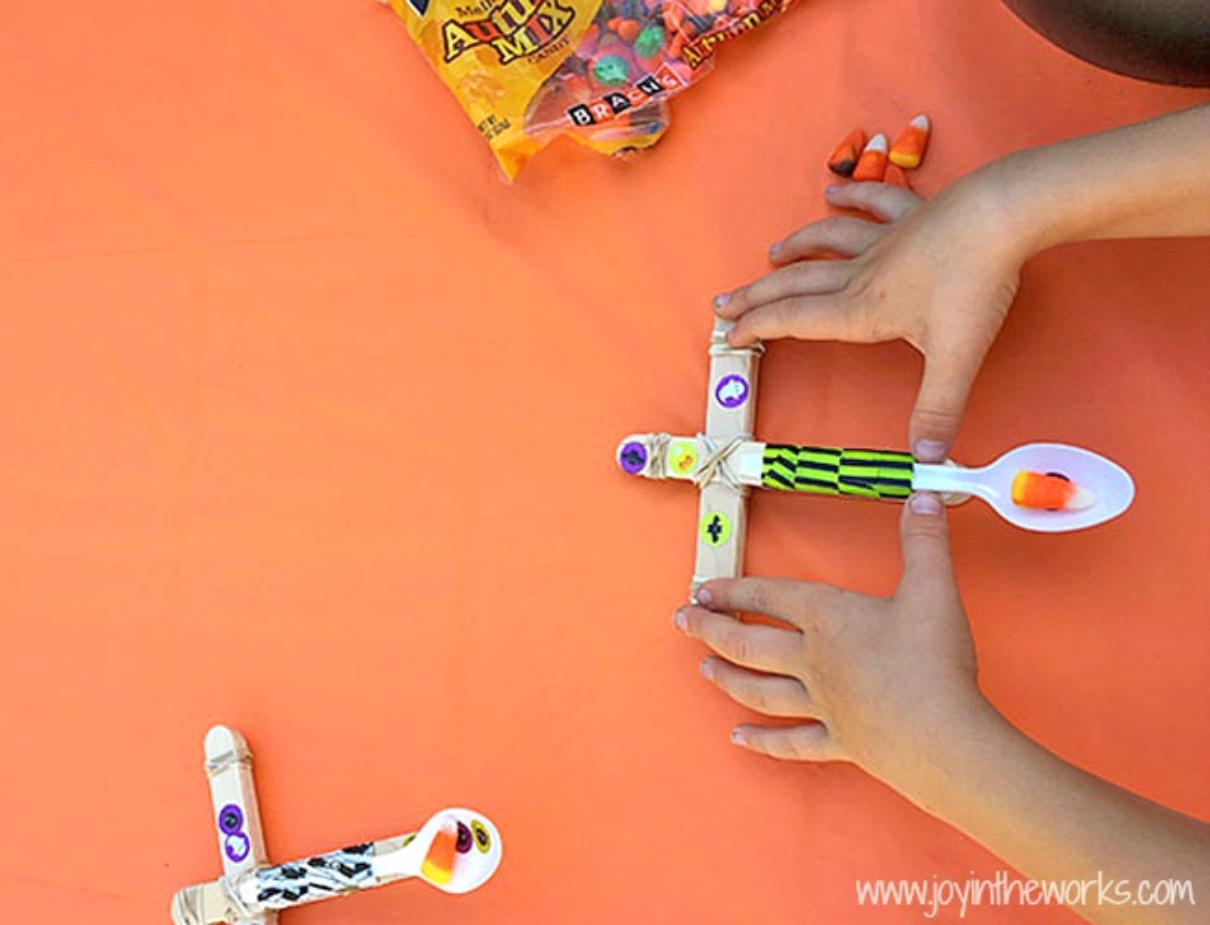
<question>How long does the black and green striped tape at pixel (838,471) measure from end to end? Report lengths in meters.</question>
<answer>0.056</answer>
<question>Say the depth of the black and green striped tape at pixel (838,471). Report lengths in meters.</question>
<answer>0.674</answer>
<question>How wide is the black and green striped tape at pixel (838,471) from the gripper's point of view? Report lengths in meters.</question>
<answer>0.017</answer>
